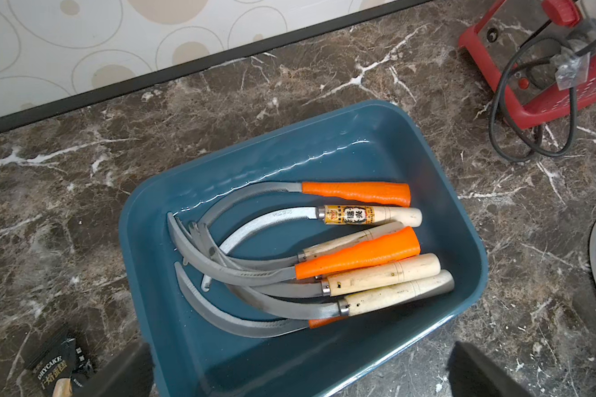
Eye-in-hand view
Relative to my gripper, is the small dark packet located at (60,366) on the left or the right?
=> left
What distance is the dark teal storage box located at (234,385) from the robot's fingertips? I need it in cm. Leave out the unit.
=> 27.7
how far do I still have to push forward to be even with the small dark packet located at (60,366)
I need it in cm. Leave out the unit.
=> 12.5
